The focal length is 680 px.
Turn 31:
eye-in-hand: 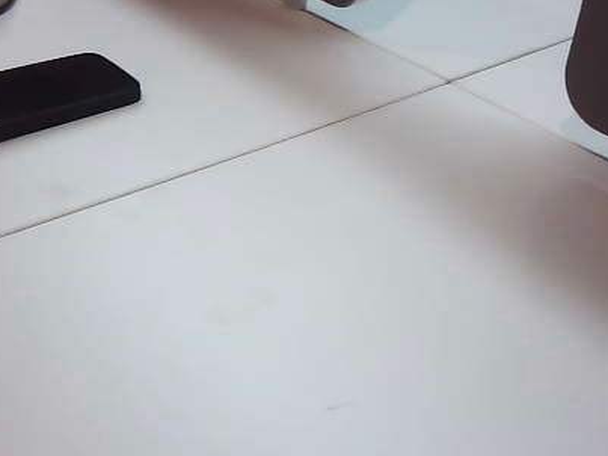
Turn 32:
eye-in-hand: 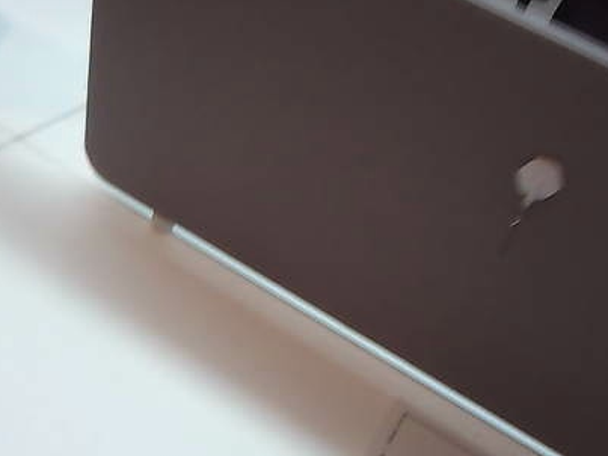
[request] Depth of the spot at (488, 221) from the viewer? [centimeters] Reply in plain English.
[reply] I'd say 53.9 cm.
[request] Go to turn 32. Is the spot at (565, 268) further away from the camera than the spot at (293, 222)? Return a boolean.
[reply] false
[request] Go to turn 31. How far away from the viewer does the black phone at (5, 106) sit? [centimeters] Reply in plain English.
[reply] 46.4 cm or so.
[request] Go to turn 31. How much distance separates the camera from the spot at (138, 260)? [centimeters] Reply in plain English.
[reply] Estimated at 35.7 cm.
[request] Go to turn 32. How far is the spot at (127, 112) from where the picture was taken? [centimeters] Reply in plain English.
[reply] The depth is 66.5 cm.
